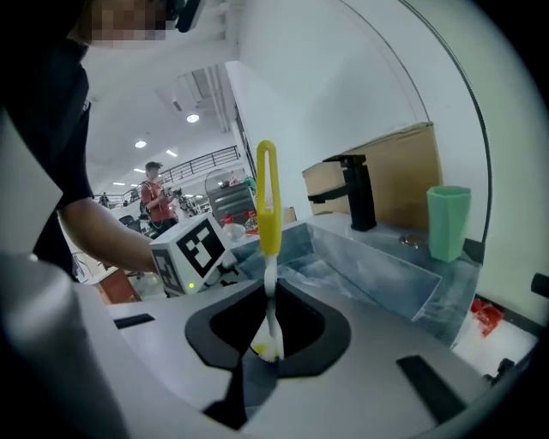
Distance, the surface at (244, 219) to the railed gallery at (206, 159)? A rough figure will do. 5.7 m
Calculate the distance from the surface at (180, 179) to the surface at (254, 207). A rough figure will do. 5.9 m
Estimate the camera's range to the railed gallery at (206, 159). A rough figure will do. 5.5 m
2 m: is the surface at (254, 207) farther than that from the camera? No
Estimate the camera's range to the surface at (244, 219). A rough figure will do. 1.4 m
